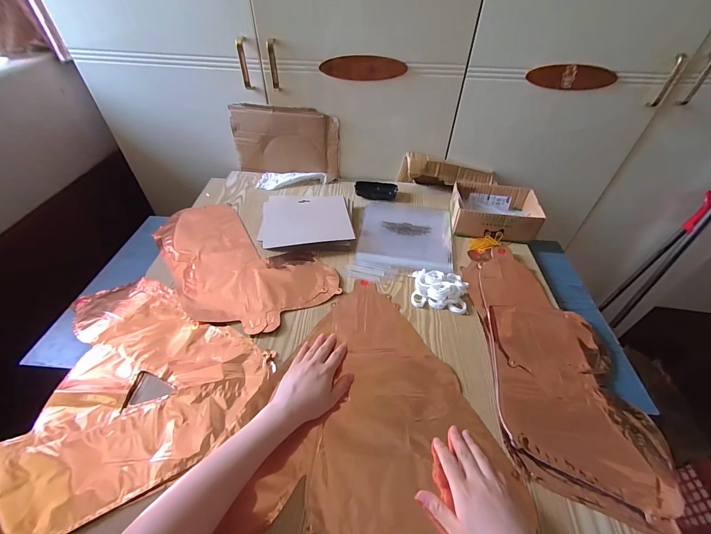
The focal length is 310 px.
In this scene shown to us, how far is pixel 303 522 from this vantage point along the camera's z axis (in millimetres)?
362

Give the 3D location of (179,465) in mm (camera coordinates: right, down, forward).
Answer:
(-222, 251, 398)

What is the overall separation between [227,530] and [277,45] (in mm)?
858

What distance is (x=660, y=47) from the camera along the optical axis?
0.670 metres

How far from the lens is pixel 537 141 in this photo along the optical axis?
2.747ft

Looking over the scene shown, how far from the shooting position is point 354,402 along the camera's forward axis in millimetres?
464

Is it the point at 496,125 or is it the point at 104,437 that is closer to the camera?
the point at 104,437

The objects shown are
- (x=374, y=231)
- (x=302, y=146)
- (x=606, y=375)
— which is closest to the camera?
(x=606, y=375)

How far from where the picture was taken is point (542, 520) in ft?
1.222

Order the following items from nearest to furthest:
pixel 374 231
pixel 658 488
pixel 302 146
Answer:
pixel 658 488, pixel 374 231, pixel 302 146

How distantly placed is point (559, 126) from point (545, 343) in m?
0.596

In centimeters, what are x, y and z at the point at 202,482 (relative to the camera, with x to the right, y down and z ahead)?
(-15.9, 22.3, 32.6)

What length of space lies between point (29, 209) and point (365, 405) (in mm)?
1072

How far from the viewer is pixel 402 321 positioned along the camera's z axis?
1.843 feet

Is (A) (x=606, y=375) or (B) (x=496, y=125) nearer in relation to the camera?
(A) (x=606, y=375)

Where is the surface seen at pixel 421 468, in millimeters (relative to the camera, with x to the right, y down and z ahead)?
(86, 259, 406)

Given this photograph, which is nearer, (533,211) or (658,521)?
(658,521)

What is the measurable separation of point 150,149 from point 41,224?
13.94 inches

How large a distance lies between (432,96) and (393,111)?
3.93 inches

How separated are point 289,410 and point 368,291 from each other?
0.269 meters

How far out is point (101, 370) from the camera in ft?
1.575

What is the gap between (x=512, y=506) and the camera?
34.5 centimetres

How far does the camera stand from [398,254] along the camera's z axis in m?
0.688
